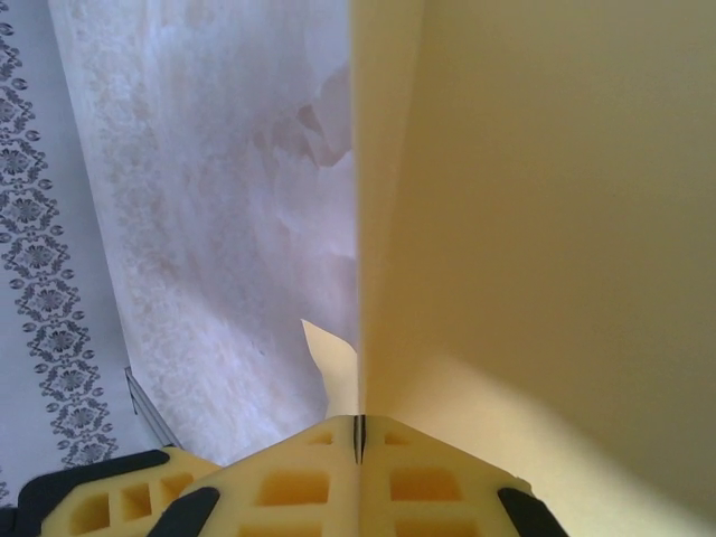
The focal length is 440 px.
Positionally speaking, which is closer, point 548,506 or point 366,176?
point 548,506

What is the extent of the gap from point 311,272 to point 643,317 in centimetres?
11.1

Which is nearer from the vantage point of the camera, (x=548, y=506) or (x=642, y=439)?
(x=642, y=439)

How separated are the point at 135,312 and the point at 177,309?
17.7 centimetres

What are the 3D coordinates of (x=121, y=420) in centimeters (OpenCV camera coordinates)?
(-35.6, 22.0, 65.5)

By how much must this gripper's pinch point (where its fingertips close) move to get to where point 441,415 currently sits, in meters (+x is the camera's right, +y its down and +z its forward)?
(0.023, 0.005, 0.032)

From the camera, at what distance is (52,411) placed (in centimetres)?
59.7

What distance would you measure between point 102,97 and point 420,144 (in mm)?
377

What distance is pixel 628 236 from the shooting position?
3.01 inches

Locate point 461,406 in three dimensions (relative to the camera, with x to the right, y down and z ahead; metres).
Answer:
(0.028, 0.036, 0.118)

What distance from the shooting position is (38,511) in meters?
0.122

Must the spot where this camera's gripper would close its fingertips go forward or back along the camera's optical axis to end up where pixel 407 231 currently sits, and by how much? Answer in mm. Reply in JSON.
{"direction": "forward", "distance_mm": 25}

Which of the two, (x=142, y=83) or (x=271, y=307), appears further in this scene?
(x=142, y=83)

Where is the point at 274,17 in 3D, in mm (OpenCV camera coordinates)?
(-28, -86, 147)

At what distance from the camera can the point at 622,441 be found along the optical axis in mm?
85

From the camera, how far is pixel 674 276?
0.238 feet

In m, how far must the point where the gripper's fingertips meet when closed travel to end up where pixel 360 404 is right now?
0.065

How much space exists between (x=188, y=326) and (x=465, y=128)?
274 millimetres

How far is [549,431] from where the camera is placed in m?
0.098

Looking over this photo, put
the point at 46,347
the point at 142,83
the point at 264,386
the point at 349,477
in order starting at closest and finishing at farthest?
the point at 349,477 → the point at 264,386 → the point at 142,83 → the point at 46,347

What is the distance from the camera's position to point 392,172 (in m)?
0.118

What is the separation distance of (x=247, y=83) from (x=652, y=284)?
6.08 inches

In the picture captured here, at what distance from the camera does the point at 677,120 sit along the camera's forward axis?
2.66 inches

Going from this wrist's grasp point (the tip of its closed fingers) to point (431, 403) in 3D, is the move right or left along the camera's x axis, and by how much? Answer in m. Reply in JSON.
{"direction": "right", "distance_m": 0.020}

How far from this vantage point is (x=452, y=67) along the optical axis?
96 mm

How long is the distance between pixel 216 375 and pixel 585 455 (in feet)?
0.803

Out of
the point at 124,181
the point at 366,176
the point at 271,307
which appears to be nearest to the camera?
the point at 366,176
